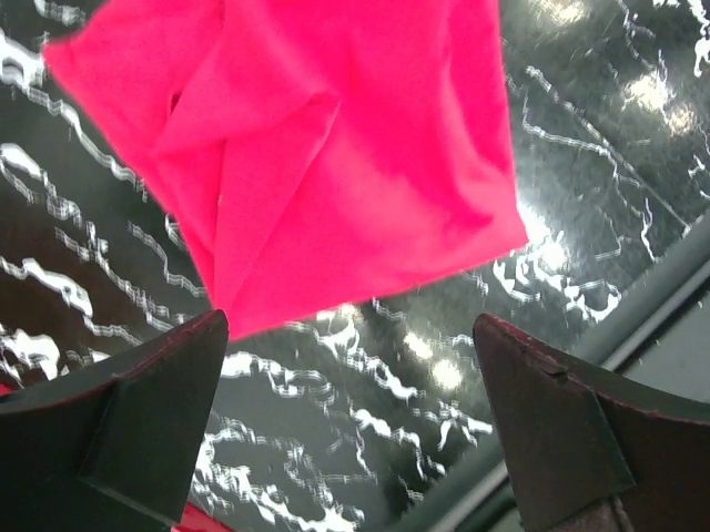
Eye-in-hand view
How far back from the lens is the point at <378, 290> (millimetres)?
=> 260 mm.
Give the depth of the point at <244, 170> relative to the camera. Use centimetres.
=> 23.5 cm.
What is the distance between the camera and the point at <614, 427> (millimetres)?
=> 73 mm.
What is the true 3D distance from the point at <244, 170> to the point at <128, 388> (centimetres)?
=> 17.0 cm.
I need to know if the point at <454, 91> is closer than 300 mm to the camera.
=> Yes.
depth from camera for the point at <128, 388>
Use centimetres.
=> 8.4 cm.
